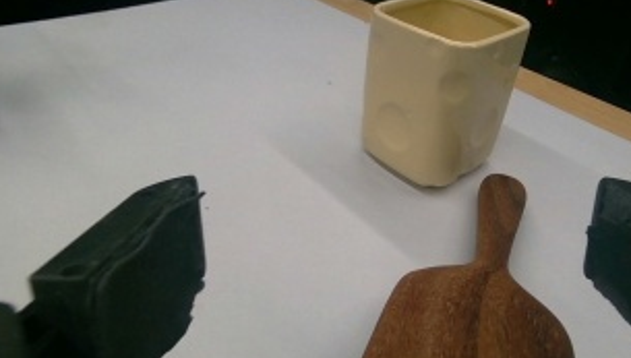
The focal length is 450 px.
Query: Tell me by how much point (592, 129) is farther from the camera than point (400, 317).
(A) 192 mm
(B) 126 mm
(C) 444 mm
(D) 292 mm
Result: (A)
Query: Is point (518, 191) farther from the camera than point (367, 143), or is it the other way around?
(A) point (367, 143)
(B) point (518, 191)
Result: (A)
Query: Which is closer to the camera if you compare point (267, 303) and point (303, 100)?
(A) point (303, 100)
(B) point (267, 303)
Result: (B)
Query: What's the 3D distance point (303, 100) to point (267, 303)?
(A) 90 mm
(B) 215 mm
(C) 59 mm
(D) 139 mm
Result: (B)
